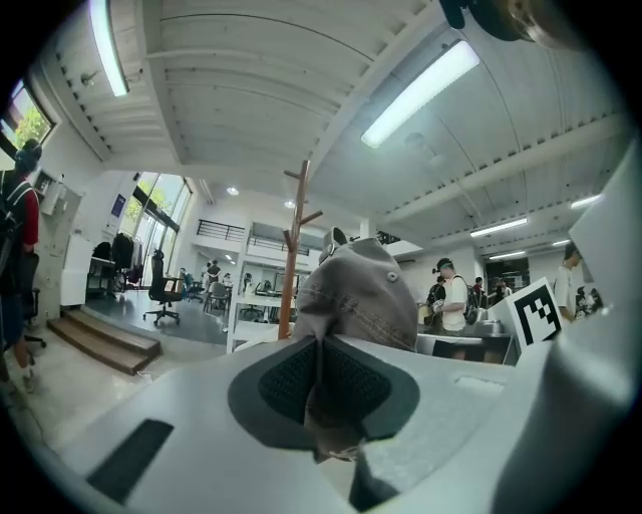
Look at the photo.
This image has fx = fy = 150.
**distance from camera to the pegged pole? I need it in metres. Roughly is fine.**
0.5

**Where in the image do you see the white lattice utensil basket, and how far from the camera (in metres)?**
no white lattice utensil basket in view

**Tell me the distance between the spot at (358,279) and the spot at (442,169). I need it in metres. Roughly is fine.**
2.5

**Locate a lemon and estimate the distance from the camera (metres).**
not in frame

